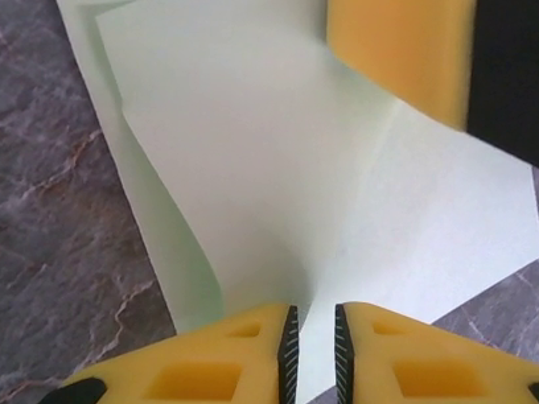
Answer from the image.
What advance is still needed to bring the fingertips level with the paper @ (323, 194)?
(a) 7.1 cm
(b) 4.8 cm
(c) 2.2 cm
(d) 3.3 cm
-> (c)
Up or down in my own frame, to aim at the paper @ (323, 194)?
(a) down
(b) up
-> (b)
